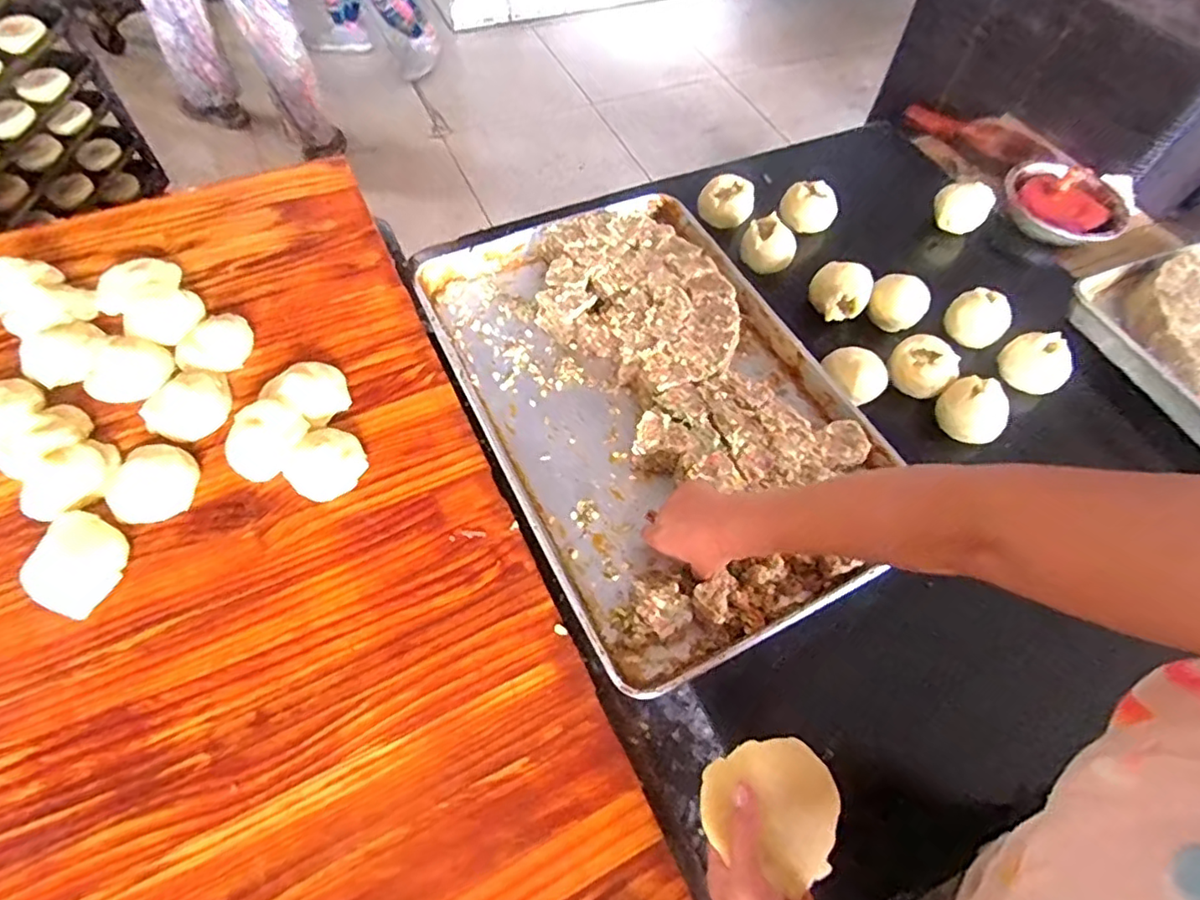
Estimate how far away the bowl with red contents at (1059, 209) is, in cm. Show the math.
Edge pixels: (1005, 197), (1130, 214)
Actual size ≈ 20.5 cm
Apparent size = √((1130 − 1005)² + (214 − 197)²) = 126 px
Focal length ≈ 610 px
Depth = focal length × actual size ÷ apparent size = 610 × 20.5 ÷ 126 = 99.2 cm
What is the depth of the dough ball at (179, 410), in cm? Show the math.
Edge pixels: (139, 410), (231, 409)
Actual size ≈ 10.0 cm
Apparent size = √((231 − 139)² + (410 − 409)²) = 92 px
Depth = focal length × actual size ÷ apparent size = 610 × 10.0 ÷ 92 = 66.3 cm
